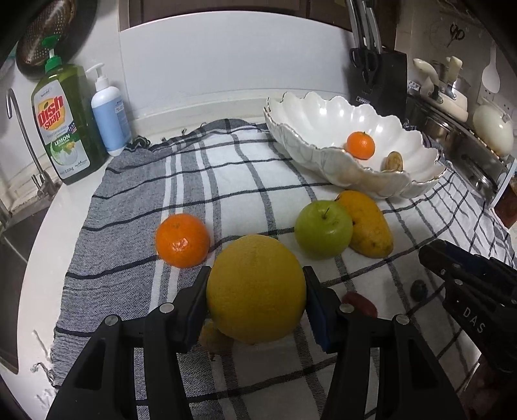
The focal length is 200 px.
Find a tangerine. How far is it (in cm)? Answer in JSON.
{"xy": [182, 241], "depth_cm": 13.9}
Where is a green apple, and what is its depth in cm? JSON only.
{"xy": [323, 229], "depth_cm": 14.1}
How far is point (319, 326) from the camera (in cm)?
7.2
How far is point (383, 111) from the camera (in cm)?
34.1
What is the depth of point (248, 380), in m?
0.101
